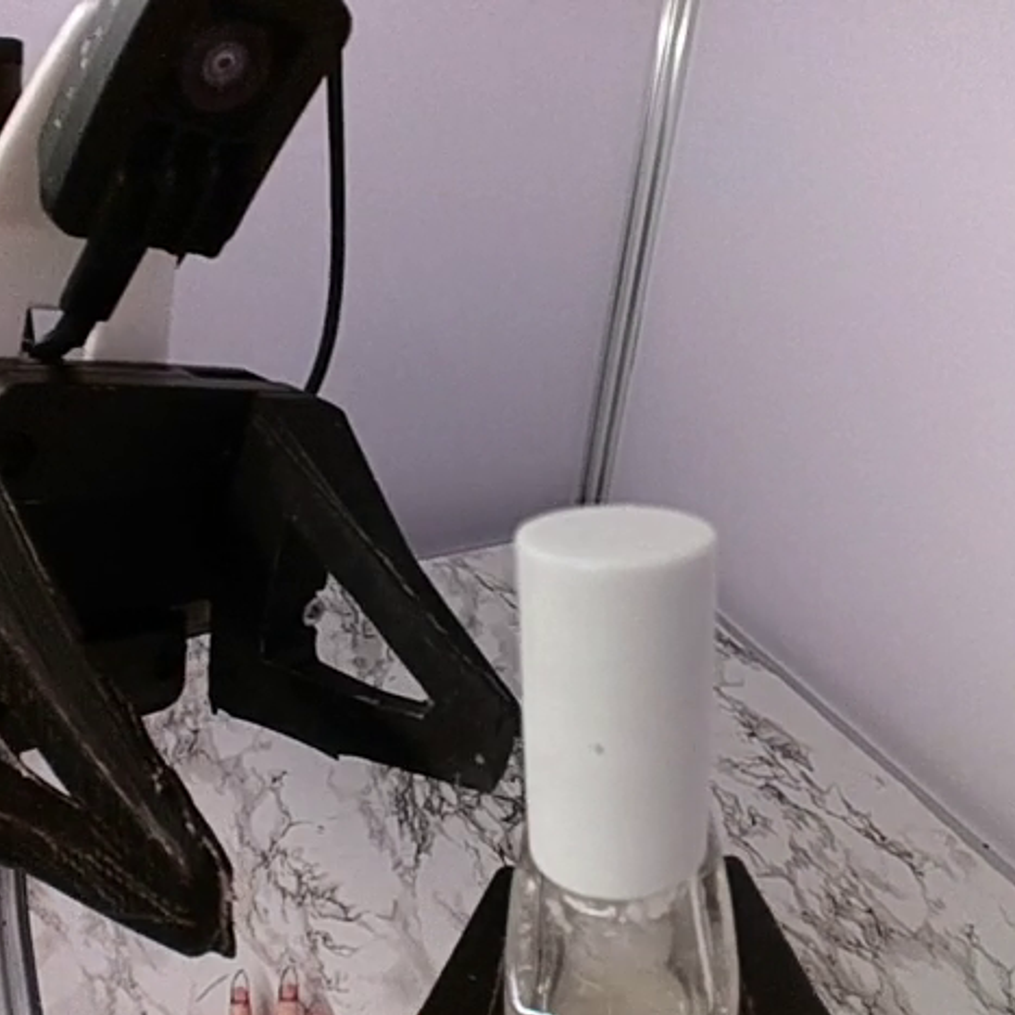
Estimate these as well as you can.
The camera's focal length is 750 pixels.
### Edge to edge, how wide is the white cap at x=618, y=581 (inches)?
0.6

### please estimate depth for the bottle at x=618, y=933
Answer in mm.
59

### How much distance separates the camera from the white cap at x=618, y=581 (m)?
0.051

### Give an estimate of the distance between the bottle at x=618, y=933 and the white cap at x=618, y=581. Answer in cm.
3.3

